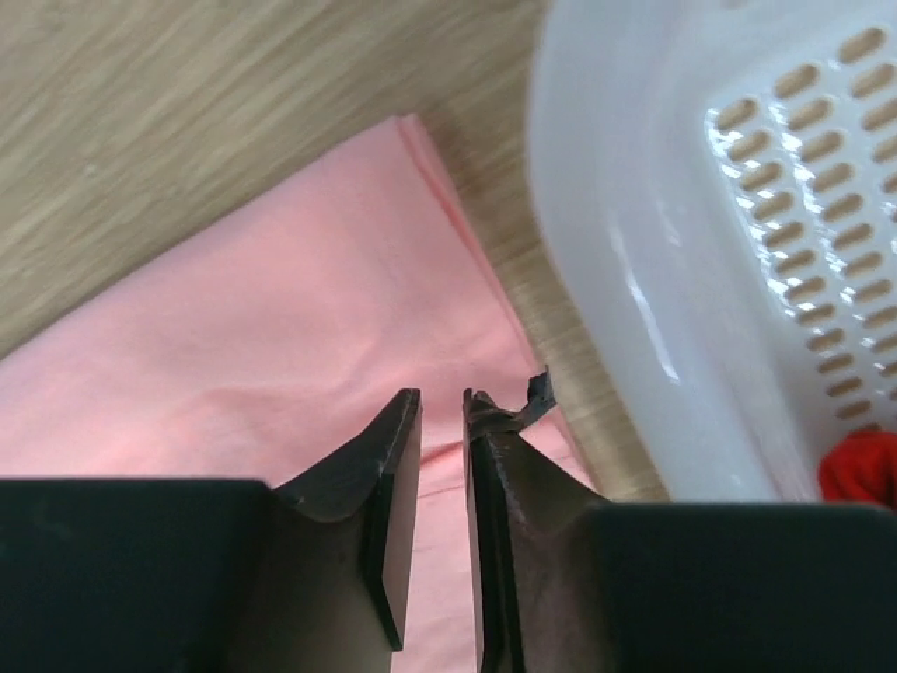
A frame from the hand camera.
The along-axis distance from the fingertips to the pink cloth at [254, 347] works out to 0.046 m.
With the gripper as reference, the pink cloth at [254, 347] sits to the left.
